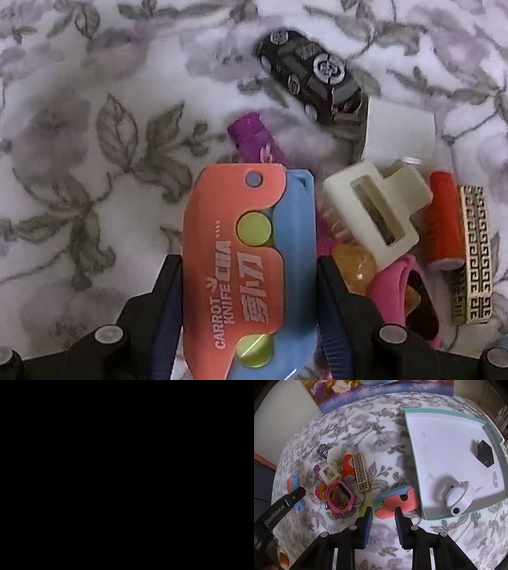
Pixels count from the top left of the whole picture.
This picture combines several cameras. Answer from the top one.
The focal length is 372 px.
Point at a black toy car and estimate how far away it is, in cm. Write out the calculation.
Location: (308, 71)
Edges: (292, 95), (335, 54)
Size in pixels = sqrt((335 - 292)**2 + (95 - 54)**2) = 59 px
True size ~ 3.5 cm
Distance = focal length * true size / size in pixels = 372 * 3.5 / 59 = 22.1 cm
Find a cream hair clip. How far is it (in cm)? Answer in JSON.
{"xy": [375, 212], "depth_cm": 17.6}
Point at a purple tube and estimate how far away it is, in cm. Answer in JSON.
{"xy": [257, 142], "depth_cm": 20.0}
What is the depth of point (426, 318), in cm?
15.7
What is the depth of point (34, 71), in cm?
22.7
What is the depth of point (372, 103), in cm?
19.6
